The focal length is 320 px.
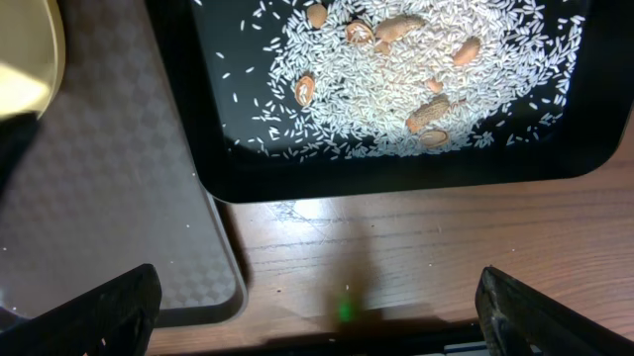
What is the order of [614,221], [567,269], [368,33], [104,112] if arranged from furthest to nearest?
[567,269] > [614,221] > [104,112] > [368,33]

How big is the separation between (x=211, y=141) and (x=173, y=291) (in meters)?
0.186

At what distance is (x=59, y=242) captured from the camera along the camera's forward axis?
30.4 centimetres

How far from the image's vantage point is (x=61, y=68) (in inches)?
8.90

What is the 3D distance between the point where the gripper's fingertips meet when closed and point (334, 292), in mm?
244

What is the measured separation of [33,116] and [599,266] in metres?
0.498

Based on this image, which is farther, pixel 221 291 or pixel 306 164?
pixel 221 291

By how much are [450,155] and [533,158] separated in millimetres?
57

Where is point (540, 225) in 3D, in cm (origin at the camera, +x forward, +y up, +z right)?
(27.7, -4.3, 19.7)

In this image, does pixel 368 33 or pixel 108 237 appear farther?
pixel 108 237

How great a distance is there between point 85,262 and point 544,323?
0.373 m

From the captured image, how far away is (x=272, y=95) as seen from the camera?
0.757ft

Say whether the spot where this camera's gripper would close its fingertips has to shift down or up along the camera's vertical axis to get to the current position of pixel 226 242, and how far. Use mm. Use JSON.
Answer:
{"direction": "down", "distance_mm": 23}

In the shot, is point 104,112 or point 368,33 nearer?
point 368,33

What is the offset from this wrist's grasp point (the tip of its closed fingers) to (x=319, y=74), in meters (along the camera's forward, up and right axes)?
(0.127, 0.105, 0.004)

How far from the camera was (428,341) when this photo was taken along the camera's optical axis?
0.337 meters

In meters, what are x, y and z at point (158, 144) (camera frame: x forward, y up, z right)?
(0.253, 0.025, -0.123)

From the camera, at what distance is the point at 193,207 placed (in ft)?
0.914

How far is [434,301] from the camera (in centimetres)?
32.5

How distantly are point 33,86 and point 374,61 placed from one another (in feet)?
0.806

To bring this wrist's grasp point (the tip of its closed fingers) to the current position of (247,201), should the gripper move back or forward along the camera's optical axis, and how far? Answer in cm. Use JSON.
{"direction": "forward", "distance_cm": 13.5}

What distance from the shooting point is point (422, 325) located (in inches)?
13.45

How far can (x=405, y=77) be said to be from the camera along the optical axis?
21.7cm

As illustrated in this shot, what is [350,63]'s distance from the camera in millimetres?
217

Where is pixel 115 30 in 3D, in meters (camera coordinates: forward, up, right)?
(0.216, 0.099, -0.135)

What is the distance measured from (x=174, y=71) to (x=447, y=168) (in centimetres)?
19.9

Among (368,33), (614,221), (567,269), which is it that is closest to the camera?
(368,33)
